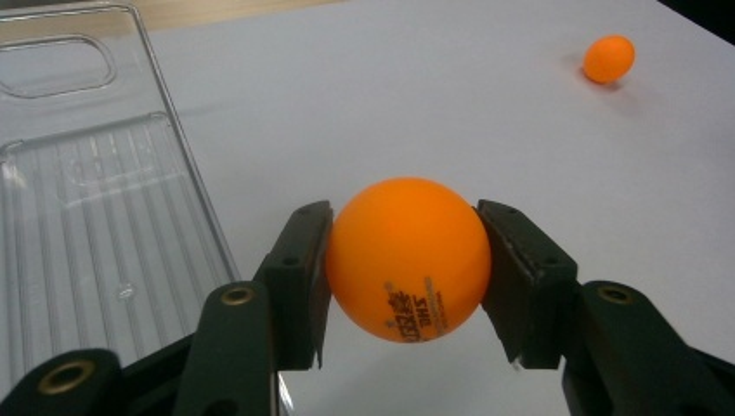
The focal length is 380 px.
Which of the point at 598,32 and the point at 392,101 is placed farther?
the point at 598,32

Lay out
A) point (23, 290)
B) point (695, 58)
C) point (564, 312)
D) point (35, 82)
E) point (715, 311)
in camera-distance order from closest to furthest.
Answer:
point (564, 312) < point (23, 290) < point (715, 311) < point (35, 82) < point (695, 58)

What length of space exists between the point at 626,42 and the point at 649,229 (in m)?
0.18

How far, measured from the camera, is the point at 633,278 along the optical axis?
232mm

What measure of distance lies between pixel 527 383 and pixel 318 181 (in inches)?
6.43

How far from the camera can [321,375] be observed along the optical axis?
17.5 centimetres

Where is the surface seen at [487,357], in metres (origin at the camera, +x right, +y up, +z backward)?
(0.061, -0.076, -0.191)

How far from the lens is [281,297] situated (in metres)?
0.07

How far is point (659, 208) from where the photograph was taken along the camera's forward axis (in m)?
0.27

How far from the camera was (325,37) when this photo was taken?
0.34 meters

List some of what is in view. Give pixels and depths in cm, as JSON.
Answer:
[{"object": "orange ball", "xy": [408, 259], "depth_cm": 7.4}]

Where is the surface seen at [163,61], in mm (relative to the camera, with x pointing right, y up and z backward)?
(-157, 113, -287)

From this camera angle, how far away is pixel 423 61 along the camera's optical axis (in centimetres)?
33.4

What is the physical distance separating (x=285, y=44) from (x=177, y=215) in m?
0.18

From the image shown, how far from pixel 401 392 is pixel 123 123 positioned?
0.23 metres

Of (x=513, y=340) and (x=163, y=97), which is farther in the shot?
(x=163, y=97)

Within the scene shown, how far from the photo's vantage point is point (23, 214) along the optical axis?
202 millimetres

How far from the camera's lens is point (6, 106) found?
0.24 meters
